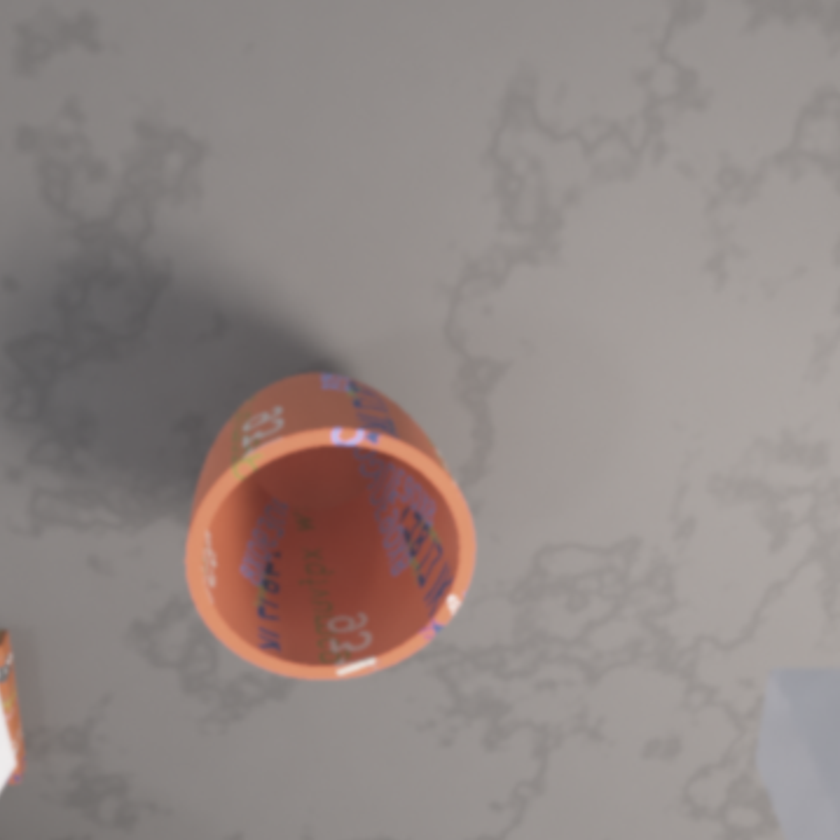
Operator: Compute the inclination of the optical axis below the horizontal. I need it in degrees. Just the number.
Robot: 66
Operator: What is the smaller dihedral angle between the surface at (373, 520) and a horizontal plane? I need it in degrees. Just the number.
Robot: 73
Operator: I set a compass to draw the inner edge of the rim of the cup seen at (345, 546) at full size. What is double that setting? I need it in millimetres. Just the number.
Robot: 58
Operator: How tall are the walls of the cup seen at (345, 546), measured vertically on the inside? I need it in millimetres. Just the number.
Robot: 65
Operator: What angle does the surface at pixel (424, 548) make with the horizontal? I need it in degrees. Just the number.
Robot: 85
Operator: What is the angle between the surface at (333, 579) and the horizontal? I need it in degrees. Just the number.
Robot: 81
